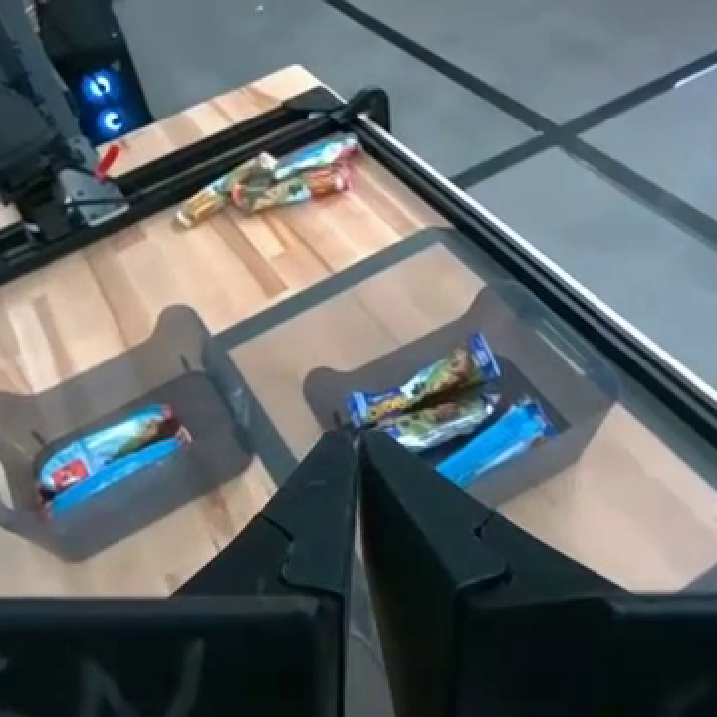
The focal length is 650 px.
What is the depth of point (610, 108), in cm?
217.5
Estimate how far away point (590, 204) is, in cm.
188.9
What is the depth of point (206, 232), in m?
0.729
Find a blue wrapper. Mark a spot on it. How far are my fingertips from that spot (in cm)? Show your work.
Where the fingertips would meet: pixel (369, 464), depth ≈ 10.9 cm
Blue wrapper: pixel (156, 451), depth ≈ 52.0 cm
Forward = object depth − fingertip depth = 52.0 − 10.9 = 41.1 cm
Right of the fingertips ≈ -13.0 cm
Down from the fingertips ≈ 5.9 cm
Distance = √(forward² + right² + down²) = √(41.1² + (-13.0)² + 5.9²) = 43.5 cm
